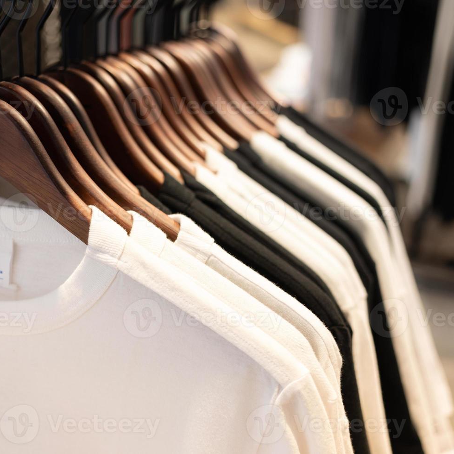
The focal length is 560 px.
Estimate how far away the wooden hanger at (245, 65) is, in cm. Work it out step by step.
Edge pixels: (212, 26), (273, 109)
True size ≈ 20.2 cm
Size in pixels = √((273 - 212)² + (109 - 26)²) = 103 px
Distance from the camera = focal length · true size / size in pixels = 560 · 20.2 / 103 = 109.8 cm
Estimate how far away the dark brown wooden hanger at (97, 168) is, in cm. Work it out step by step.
Edge pixels: (20, 77), (171, 240)
True size ≈ 24.5 cm
Size in pixels = √((171 - 20)² + (240 - 77)²) = 222 px
Distance from the camera = focal length · true size / size in pixels = 560 · 24.5 / 222 = 61.8 cm
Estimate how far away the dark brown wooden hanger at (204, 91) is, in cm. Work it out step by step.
Edge pixels: (172, 42), (247, 140)
True size ≈ 20.6 cm
Size in pixels = √((247 - 172)² + (140 - 42)²) = 123 px
Distance from the camera = focal length · true size / size in pixels = 560 · 20.6 / 123 = 93.8 cm
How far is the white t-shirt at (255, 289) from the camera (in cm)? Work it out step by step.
Edge pixels: (169, 215), (341, 371)
True size ≈ 23.1 cm
Size in pixels = √((341 - 169)² + (371 - 215)²) = 232 px
Distance from the camera = focal length · true size / size in pixels = 560 · 23.1 / 232 = 55.8 cm
